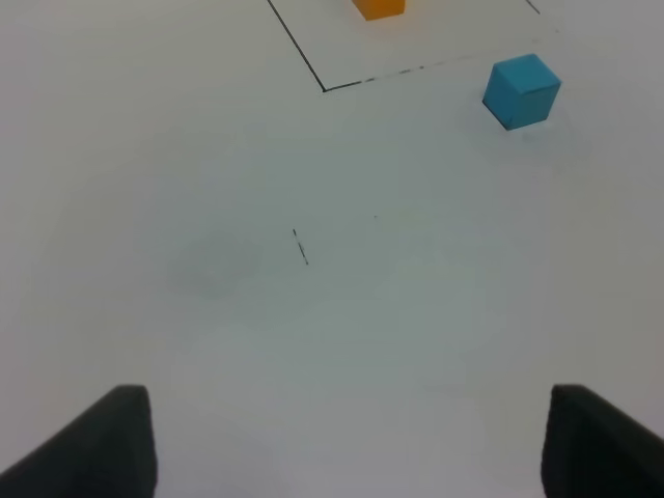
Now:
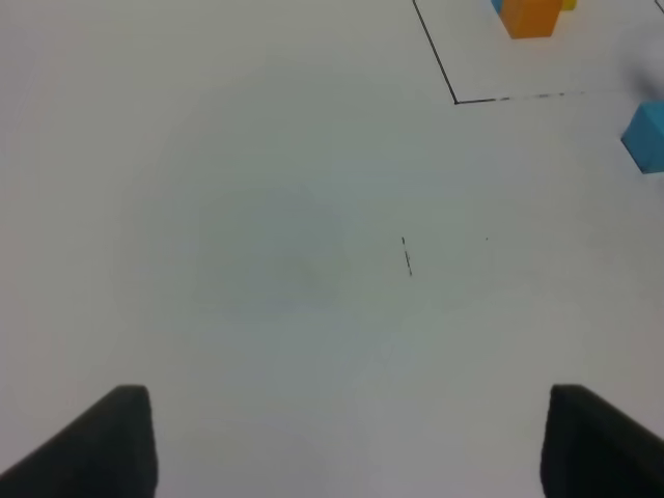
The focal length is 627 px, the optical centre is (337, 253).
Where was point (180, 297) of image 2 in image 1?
[74, 334]
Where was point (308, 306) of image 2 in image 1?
[211, 317]
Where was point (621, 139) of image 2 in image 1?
[483, 101]
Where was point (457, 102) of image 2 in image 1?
[324, 90]
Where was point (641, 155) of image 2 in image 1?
[503, 113]
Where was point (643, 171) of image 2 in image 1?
[507, 128]
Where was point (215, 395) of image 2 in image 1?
hidden
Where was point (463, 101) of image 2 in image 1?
[330, 88]
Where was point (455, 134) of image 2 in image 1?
[329, 122]
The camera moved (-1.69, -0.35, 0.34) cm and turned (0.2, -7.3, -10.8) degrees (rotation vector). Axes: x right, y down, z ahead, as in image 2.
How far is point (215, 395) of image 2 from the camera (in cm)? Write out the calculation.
Same point in image 1: hidden, so can't triangulate
Depth ≈ 37.3 cm
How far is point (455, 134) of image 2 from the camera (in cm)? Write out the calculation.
Same point in image 1: (329, 122)
Lens distortion: small
Corrected for the turn = (329, 122) rotated by (-0.2, 7.3, 10.8) degrees = (434, 131)
Disparity in x = 434 - 455 = -21 px
Pixels from centre = 434 - 337 = 97 px
Depth = (focal length · move right - pixels from centre · move ahead) / disparity = (627 · (-1.69) - 97 · 0.34) / (-21) = (-1059.63 - 32.98) / (-21) = -1092.61 / (-21) = 52.0 cm
